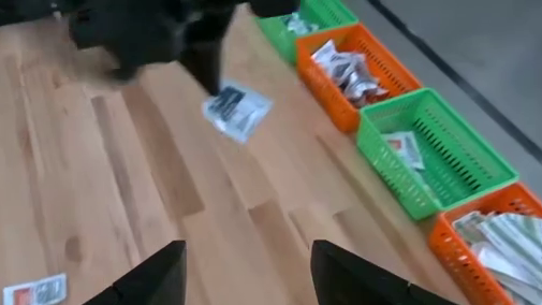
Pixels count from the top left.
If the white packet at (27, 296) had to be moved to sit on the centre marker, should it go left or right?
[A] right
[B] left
A
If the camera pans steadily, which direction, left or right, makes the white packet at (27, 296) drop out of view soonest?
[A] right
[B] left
A
